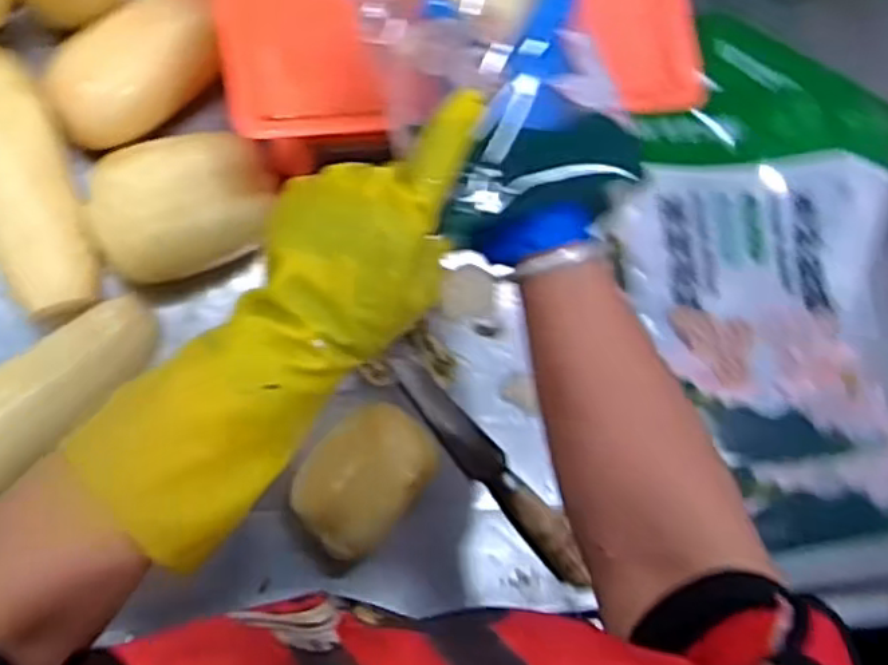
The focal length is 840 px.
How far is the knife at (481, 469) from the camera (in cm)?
59.7
